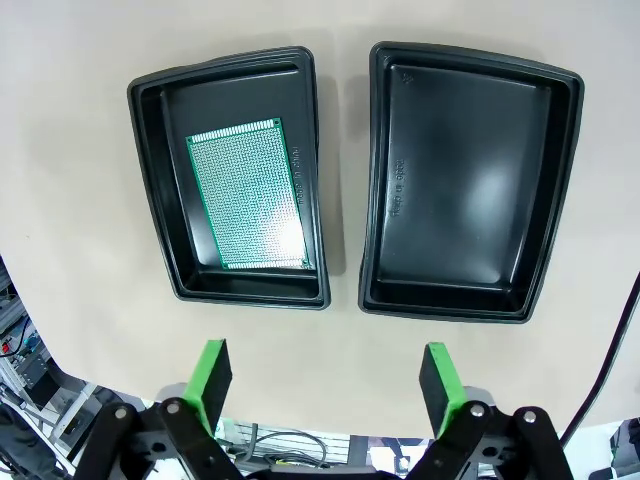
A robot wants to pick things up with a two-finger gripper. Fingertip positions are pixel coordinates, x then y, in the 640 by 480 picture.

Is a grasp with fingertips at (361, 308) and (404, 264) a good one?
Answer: Yes

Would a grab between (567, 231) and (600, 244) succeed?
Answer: No

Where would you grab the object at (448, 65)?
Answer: [[343, 192], [411, 201]]

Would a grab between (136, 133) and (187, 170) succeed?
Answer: Yes

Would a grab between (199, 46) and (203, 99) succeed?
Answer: Yes

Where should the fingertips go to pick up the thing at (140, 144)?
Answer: [[282, 171], [356, 135]]

